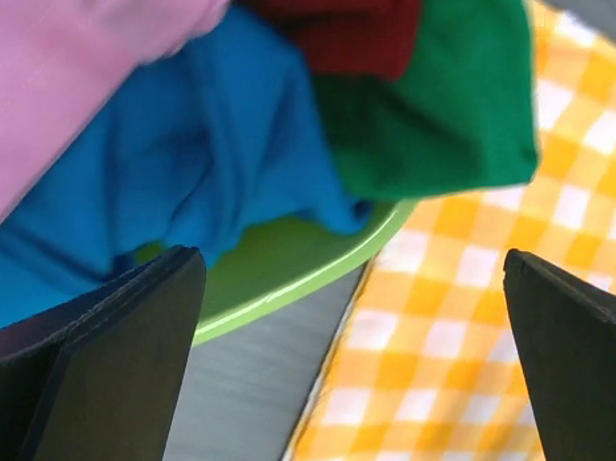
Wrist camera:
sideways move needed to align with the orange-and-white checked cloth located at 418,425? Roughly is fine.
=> 4 centimeters right to line up with the orange-and-white checked cloth located at 418,425.
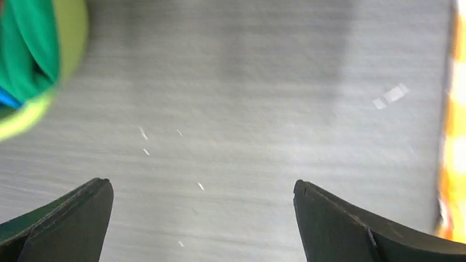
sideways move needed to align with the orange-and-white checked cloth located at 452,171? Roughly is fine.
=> 17 centimeters right to line up with the orange-and-white checked cloth located at 452,171.
